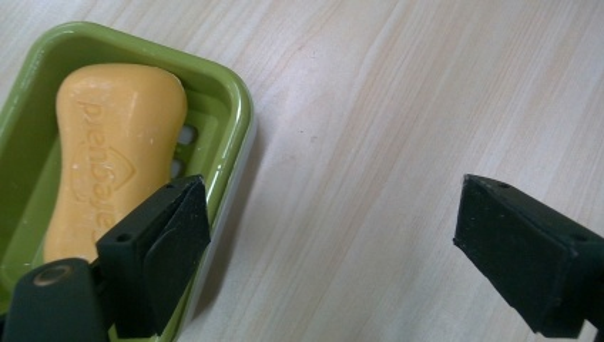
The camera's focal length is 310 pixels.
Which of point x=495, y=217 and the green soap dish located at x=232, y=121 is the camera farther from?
the green soap dish located at x=232, y=121

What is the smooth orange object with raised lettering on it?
It is a bar of soap.

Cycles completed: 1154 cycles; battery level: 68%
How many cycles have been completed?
1154 cycles

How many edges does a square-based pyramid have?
Eight edges

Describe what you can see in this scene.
A green dish holding an orange bar of Safeguard soap sits at the left on a pale wood-grain surface. Two dark gripper fingers reach in from the lower left and the right. The rest of the surface is empty.

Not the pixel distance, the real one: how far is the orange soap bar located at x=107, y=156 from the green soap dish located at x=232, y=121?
48 mm

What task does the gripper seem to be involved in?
It seems to be handling a bar of soap and its dish, either picking the soap up or putting it in place.

